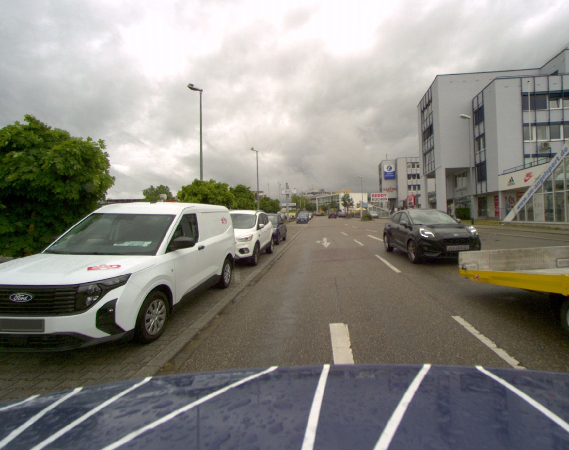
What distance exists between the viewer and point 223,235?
6604mm

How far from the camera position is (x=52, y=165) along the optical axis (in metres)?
5.94

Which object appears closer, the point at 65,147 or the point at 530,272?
the point at 530,272

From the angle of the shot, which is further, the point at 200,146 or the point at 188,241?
the point at 200,146

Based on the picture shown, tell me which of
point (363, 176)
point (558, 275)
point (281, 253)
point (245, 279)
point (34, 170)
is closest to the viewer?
point (558, 275)

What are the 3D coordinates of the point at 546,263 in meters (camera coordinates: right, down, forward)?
(4.73, 0.70, 4.73)

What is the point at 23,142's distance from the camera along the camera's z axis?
5.89m

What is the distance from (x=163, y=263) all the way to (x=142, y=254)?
46cm

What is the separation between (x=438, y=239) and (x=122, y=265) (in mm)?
6685

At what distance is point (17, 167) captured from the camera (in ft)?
18.5

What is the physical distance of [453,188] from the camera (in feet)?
124

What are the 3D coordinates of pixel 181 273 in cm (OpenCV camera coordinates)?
(-145, 70, 462)

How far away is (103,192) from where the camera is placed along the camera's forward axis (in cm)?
676

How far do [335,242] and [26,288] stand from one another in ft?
44.0

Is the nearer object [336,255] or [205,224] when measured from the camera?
[205,224]

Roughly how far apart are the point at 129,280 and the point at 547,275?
6.54 metres

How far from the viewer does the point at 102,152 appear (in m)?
7.64

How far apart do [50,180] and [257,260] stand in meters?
5.16

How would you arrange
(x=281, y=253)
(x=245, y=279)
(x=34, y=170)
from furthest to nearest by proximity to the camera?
1. (x=281, y=253)
2. (x=245, y=279)
3. (x=34, y=170)

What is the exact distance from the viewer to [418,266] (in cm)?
750

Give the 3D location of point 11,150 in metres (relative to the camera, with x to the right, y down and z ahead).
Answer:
(-4.52, -1.28, 5.73)

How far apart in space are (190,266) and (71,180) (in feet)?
10.5

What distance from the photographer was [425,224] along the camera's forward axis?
9.20m
